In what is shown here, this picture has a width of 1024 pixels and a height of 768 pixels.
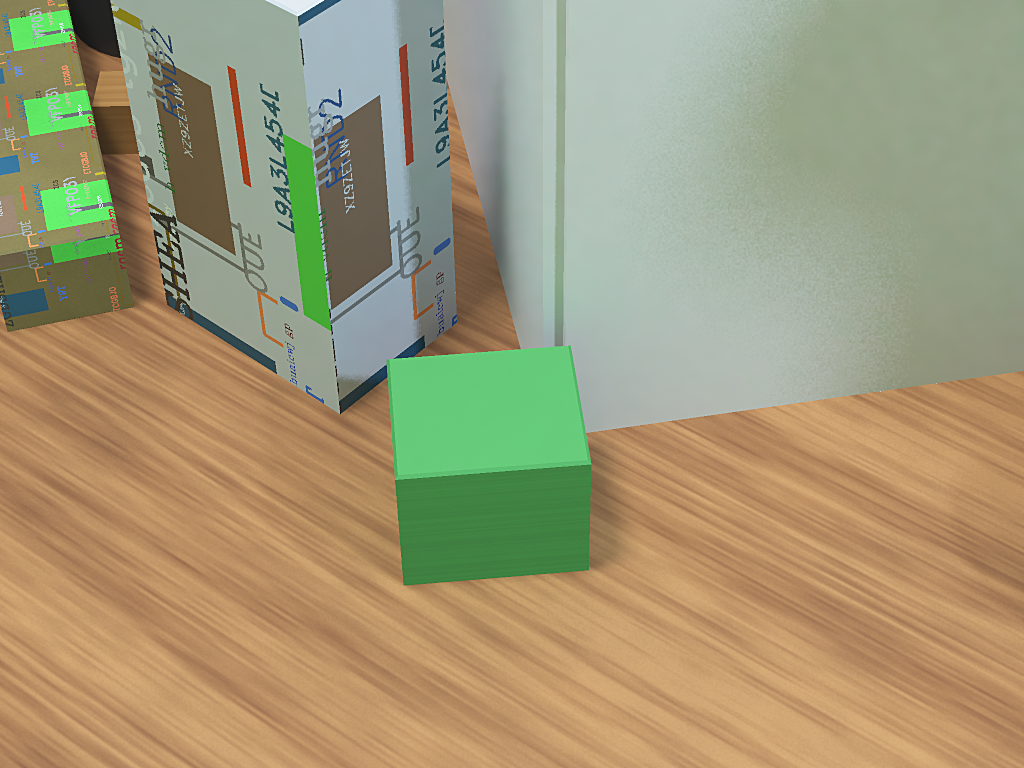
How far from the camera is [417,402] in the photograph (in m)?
0.588

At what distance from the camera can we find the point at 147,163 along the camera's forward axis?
0.648 metres

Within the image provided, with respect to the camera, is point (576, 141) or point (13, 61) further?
point (13, 61)

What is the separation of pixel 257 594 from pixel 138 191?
0.700ft

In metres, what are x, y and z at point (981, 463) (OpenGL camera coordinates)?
(0.157, -0.027, -0.636)

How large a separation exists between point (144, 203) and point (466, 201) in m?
0.125

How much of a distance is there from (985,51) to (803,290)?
0.324ft

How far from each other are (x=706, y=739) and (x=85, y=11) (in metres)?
0.428

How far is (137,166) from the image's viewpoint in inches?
29.77

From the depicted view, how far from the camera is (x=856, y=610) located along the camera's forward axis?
59.2cm

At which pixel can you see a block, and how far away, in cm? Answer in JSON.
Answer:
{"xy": [489, 465], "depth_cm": 56.8}

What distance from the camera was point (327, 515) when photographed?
24.52 inches

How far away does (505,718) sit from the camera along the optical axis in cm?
56.5

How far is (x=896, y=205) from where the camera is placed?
1.975 feet

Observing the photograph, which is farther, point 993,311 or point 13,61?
point 13,61

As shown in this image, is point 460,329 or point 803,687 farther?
point 460,329

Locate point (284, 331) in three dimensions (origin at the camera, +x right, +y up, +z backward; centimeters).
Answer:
(-7.7, 1.8, -64.9)

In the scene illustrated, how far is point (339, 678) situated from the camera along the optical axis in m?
0.576
